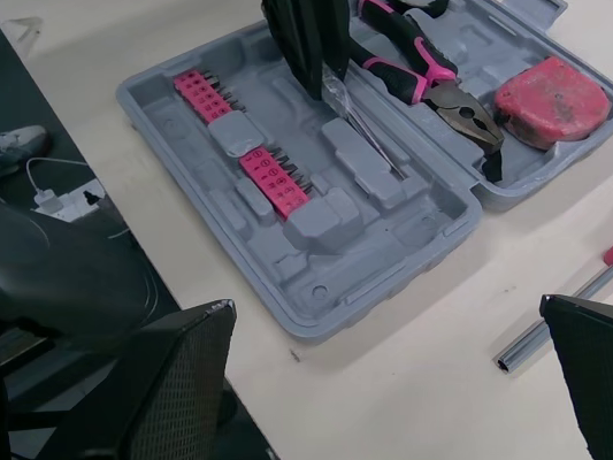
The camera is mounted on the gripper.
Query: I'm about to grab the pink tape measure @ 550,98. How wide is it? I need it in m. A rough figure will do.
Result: 0.06 m, roughly.
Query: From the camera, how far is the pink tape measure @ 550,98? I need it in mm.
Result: 267 mm from the camera.
